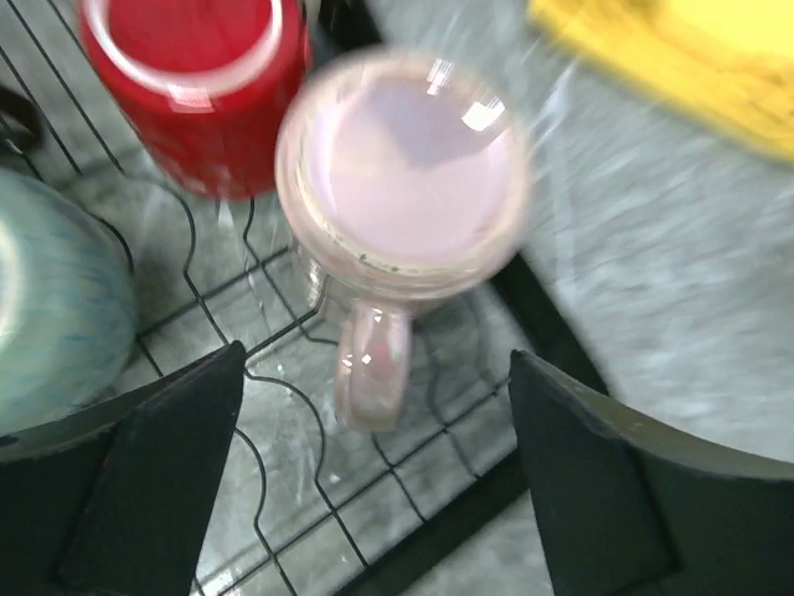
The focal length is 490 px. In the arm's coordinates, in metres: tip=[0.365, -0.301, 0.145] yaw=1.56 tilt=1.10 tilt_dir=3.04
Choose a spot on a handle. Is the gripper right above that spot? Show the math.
Handle: pixel (374, 365)
Spot straight below the gripper: (370, 362)
Error right in the image ≈ 0.001 m
Error up in the image ≈ -0.001 m
Image right, in the arm's axes = (cos(yaw), sin(yaw)) = (cos(1.56), sin(1.56)) = (0.011, 1.000)
Image up, in the arm's axes = (-sin(yaw), cos(yaw)) = (-1.000, 0.011)
Move = error right × image right + error up × image up = 0.001 × (0.011, 1.000) + (-0.001) × (-1.000, 0.011) = (0.001, 0.001) m
New position = tip + move = (0.365, -0.301) + (0.001, 0.001) = (0.366, -0.300) m
Distance to move = √(0.001² + 0.001²) = 0.001 m
Lined up (within 0.02 m)? 0.001 < 0.02, so yes
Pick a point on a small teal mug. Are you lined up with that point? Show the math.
Small teal mug: pixel (67, 294)
Spot straight below the gripper: (370, 362)
Error right in the image ≈ -0.105 m
Error up in the image ≈ 0.022 m
Image right, in the arm's axes = (cos(yaw), sin(yaw)) = (cos(1.56), sin(1.56)) = (0.011, 1.000)
Image up, in the arm's axes = (-sin(yaw), cos(yaw)) = (-1.000, 0.011)
Move = error right × image right + error up × image up = -0.105 × (0.011, 1.000) + 0.022 × (-1.000, 0.011) = (-0.023, -0.105) m
New position = tip + move = (0.365, -0.301) + (-0.023, -0.105) = (0.342, -0.406) m
Distance to move = √((-0.023)² + (-0.105)²) = 0.107 m
Lined up (within 0.02 m)? 0.107 ≥ 0.02, so no
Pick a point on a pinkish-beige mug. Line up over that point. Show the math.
Pinkish-beige mug: pixel (403, 155)
Spot straight below the gripper: (370, 362)
Error right in the image ≈ 0.005 m
Error up in the image ≈ 0.062 m
Image right, in the arm's axes = (cos(yaw), sin(yaw)) = (cos(1.56), sin(1.56)) = (0.011, 1.000)
Image up, in the arm's axes = (-sin(yaw), cos(yaw)) = (-1.000, 0.011)
Move = error right × image right + error up × image up = 0.005 × (0.011, 1.000) + 0.062 × (-1.000, 0.011) = (-0.062, 0.006) m
New position = tip + move = (0.365, -0.301) + (-0.062, 0.006) = (0.303, -0.295) m
Distance to move = √((-0.062)² + 0.006²) = 0.062 m
Lined up already (within 0.02 m)? 0.062 ≥ 0.02, so no
